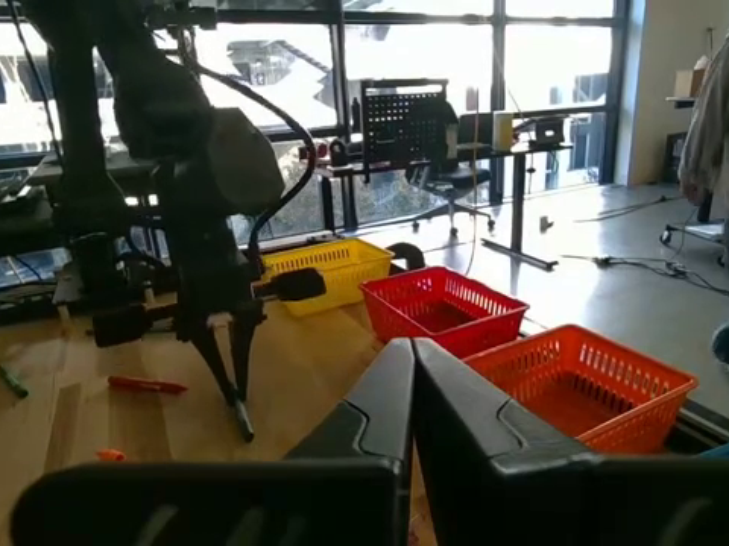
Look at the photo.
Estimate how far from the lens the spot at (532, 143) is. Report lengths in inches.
115

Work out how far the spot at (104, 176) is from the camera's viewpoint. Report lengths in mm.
639

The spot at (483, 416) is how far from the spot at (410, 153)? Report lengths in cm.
255

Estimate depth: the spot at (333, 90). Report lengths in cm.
368

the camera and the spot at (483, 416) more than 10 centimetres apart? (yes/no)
no

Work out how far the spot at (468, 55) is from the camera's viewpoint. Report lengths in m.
4.07

